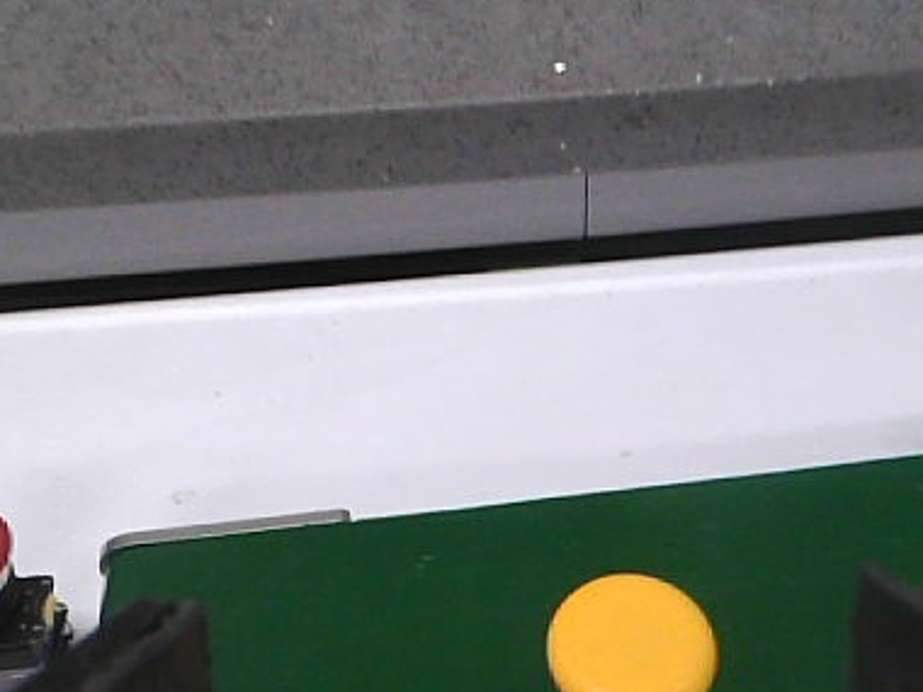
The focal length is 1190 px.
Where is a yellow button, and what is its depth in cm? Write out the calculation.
Pixel: (632, 644)
Edge pixels: (558, 614), (708, 689)
Apparent size = sqrt((708 - 558)**2 + (689 - 614)**2) = 168 px
Physical size ~ 3.8 cm
Depth = focal length * physical size / apparent size = 1190 * 3.8 / 168 = 26.9 cm
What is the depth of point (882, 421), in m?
0.496
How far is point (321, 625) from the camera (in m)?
0.359
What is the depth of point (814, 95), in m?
0.502
